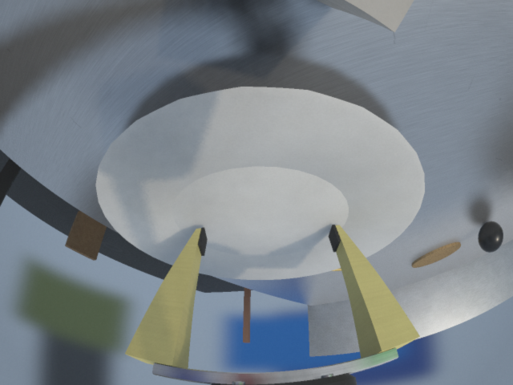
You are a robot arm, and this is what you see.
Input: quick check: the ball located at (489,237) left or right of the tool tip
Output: right
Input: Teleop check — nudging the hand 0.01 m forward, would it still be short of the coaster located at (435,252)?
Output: Yes
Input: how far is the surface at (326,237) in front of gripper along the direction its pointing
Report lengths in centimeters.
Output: 0.8
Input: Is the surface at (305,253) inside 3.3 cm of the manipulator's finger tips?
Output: No
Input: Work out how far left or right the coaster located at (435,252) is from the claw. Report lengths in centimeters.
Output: 25.1 right
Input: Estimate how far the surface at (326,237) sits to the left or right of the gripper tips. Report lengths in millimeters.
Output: 46 right
